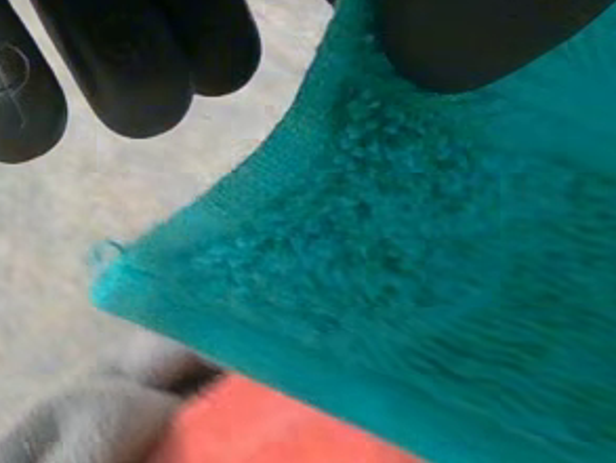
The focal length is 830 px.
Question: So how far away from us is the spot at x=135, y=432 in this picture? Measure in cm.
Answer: The camera is 32.4 cm from the spot at x=135, y=432.

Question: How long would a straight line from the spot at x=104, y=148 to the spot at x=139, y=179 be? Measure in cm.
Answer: Looks like 3.6 cm.

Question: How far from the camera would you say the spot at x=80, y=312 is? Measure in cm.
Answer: The camera is 60.5 cm from the spot at x=80, y=312.

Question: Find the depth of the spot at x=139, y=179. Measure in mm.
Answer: Estimated at 610 mm.

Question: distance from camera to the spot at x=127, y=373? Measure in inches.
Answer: The depth is 13.9 in.

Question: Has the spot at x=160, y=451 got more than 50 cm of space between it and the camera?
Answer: No.

